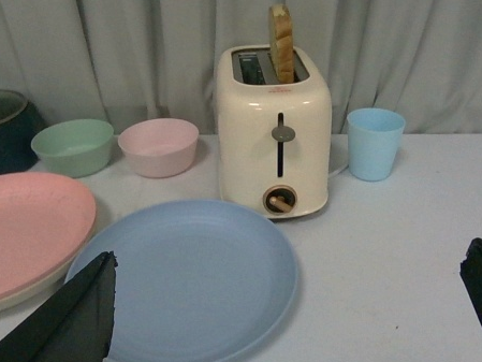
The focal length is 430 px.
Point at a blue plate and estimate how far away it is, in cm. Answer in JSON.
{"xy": [207, 274], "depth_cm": 44.0}
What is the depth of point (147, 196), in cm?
57.5
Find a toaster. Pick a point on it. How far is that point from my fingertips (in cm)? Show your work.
Where the fingertips would meet: pixel (272, 255), depth: about 10.0 cm
Toaster: pixel (274, 124), depth: about 44.7 cm
Ahead = object depth - fingertip depth = 44.7 - 10.0 = 34.7 cm
Right of the fingertips: about 2.9 cm
Down from the fingertips: about -5.9 cm
Distance = sqrt(ahead^2 + right^2 + down^2) = sqrt(34.7^2 + 2.9^2 + (-5.9)^2) = 35.3 cm
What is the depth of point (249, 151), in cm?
46.4
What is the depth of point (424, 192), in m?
0.570
